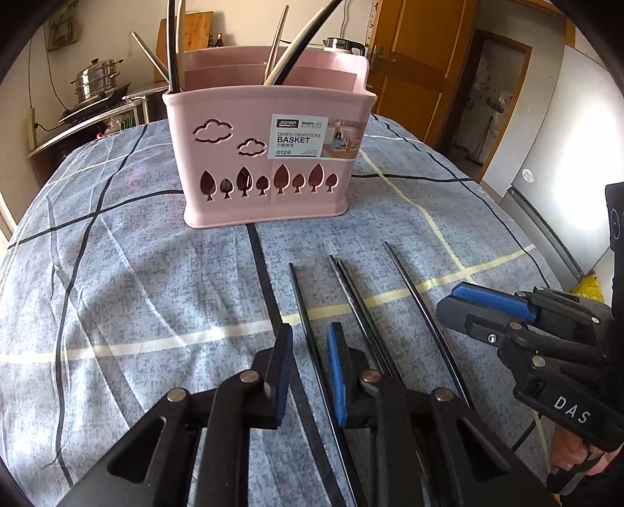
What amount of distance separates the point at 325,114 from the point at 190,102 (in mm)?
87

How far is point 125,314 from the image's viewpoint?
11.9 cm

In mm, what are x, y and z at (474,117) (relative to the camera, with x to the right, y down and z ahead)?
(2385, -2160, 2308)

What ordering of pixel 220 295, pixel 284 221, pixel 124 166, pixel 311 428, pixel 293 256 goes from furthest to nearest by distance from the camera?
1. pixel 124 166
2. pixel 284 221
3. pixel 293 256
4. pixel 220 295
5. pixel 311 428

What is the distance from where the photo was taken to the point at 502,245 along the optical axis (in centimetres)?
22.2

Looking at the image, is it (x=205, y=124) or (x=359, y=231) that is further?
(x=359, y=231)

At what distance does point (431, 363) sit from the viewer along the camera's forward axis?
5.10 inches

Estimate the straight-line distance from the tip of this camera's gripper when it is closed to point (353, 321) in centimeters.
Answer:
3.0

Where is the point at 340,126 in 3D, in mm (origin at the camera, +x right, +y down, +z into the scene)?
(22, -98, 145)

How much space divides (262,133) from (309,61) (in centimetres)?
11.0

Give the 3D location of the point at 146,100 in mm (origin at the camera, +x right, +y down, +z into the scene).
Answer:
(-697, -724, 657)

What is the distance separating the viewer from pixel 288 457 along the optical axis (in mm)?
90

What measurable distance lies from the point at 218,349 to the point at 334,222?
0.134 m

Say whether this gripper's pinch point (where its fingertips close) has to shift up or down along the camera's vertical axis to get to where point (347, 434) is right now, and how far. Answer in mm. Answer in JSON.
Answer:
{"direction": "down", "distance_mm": 50}

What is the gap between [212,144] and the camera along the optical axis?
133mm

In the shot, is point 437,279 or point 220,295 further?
point 437,279

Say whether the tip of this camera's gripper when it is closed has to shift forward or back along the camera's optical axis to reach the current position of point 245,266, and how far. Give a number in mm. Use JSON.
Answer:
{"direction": "forward", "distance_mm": 27}

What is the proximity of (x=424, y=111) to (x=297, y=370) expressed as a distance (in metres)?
1.808

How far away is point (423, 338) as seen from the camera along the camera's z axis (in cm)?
14.0

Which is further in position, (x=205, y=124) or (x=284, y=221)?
(x=284, y=221)

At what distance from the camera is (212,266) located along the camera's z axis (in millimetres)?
152

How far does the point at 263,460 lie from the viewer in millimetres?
87

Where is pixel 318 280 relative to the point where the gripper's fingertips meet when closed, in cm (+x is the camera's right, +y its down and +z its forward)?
(0.7, -2.7, 2.8)

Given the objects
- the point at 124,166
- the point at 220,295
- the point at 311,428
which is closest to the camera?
the point at 311,428

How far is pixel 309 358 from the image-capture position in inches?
4.90

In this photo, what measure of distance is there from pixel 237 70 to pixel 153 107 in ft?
3.828

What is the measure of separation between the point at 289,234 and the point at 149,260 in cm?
10.8
